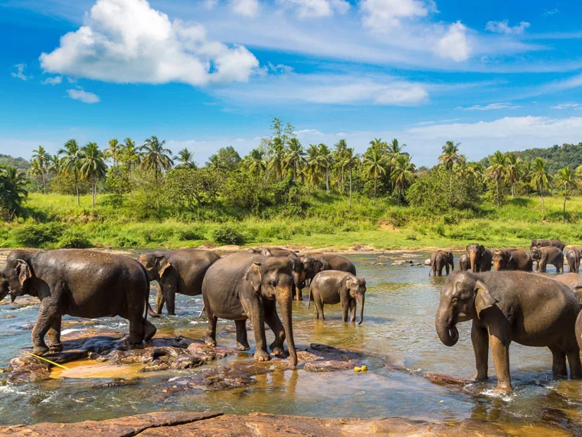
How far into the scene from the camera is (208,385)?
30.3 ft

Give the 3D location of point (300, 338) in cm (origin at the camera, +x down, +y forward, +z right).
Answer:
(305, 1390, 24)

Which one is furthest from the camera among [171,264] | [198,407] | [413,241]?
[413,241]

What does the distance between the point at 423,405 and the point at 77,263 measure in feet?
23.4

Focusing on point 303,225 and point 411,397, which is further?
point 303,225

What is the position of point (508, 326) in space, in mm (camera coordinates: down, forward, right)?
(1766, 8929, 3550)

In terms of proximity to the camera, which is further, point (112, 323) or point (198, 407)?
point (112, 323)

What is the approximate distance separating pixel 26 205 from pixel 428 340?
56728 mm

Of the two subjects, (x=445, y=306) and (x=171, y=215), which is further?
(x=171, y=215)

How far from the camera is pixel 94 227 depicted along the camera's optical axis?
5409 cm

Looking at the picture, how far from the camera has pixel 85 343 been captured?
1184 centimetres

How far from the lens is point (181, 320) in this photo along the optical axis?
1611 cm

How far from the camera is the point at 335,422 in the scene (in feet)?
23.6

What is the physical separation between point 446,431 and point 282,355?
4.79 metres

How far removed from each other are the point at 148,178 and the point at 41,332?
55193mm

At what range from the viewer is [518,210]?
7709 cm

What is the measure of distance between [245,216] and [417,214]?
22054 millimetres

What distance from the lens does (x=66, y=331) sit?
45.6ft

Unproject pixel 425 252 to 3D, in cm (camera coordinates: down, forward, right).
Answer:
(281, 4503, 1106)

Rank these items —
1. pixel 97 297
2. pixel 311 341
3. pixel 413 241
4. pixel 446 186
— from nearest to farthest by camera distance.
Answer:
1. pixel 97 297
2. pixel 311 341
3. pixel 413 241
4. pixel 446 186

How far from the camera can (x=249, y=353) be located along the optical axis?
1161 cm

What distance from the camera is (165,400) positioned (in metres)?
8.56

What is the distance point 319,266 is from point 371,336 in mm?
6690
